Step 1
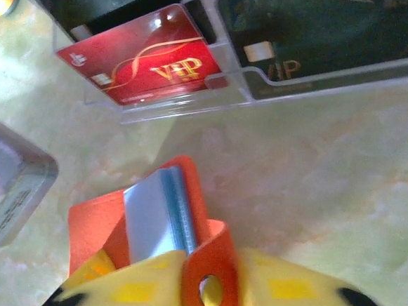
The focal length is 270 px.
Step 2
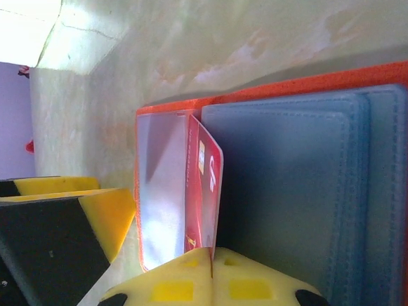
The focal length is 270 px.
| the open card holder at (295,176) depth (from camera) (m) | 0.081 |
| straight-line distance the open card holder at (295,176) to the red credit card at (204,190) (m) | 0.036 |
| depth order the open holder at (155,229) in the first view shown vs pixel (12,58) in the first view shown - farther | pixel (12,58) in the first view shown |
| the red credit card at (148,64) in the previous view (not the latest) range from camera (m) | 0.149 |
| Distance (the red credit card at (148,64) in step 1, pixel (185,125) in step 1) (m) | 0.042 |
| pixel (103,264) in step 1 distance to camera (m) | 0.168 |
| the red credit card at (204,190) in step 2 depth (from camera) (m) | 0.103 |
